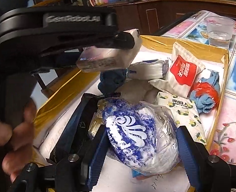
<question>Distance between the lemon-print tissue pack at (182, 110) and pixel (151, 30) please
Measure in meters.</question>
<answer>Estimated: 1.472 meters.</answer>
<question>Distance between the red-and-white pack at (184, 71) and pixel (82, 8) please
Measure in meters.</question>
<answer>Estimated: 0.176 meters.</answer>
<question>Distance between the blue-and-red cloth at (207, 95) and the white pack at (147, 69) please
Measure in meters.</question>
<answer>Estimated: 0.090 meters.</answer>
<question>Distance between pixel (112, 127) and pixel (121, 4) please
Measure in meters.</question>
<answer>Estimated: 1.580 meters.</answer>
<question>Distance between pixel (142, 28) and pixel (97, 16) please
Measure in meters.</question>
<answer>Estimated: 1.499 meters.</answer>
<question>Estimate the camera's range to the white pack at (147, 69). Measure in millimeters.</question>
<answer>Maybe 212 millimeters.</answer>
